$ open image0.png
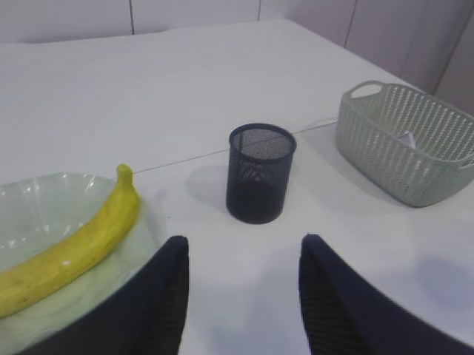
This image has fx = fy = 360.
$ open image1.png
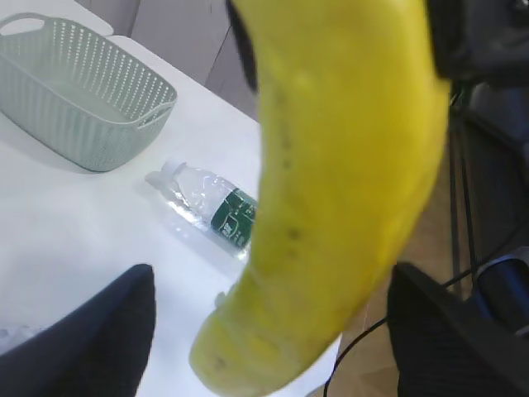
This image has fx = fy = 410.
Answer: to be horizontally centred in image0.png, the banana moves right.
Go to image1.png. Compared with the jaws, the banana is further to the right in the image.
